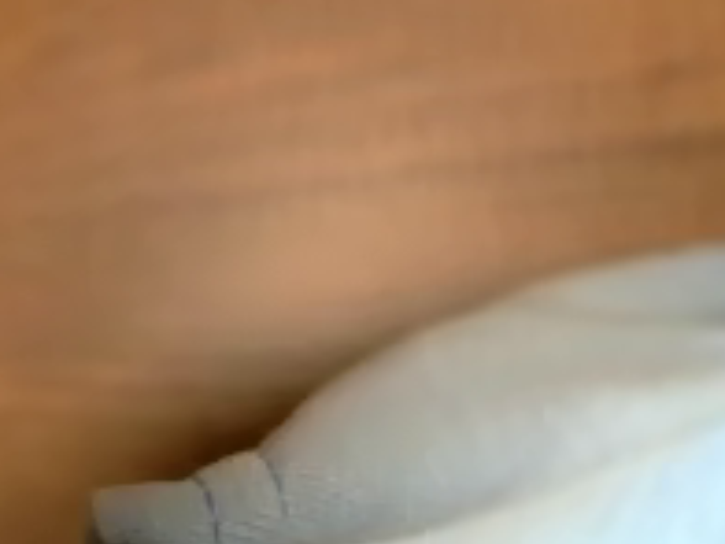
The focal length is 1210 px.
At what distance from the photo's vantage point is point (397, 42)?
0.452 metres

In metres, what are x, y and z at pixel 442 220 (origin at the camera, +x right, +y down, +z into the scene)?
(0.027, -0.020, 0.448)

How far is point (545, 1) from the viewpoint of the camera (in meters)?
0.464

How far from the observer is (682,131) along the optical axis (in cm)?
46.9

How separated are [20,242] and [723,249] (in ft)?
0.847

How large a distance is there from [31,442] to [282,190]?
126 millimetres

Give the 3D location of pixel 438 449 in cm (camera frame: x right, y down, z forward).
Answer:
(2.5, 6.3, 44.8)

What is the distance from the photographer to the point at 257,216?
43.5 cm

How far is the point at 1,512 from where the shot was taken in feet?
1.338

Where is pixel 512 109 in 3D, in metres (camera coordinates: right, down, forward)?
(0.054, -0.061, 0.457)

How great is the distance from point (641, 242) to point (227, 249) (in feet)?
0.502

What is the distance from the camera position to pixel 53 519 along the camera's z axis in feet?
1.350

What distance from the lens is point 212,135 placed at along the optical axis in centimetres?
43.5

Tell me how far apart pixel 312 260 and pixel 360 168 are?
1.52 inches

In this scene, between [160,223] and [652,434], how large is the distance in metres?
0.196

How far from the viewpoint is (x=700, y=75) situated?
47.3 centimetres

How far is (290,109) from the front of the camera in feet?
1.447

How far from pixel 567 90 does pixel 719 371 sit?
0.120 metres

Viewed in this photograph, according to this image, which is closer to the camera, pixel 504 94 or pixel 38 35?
pixel 38 35
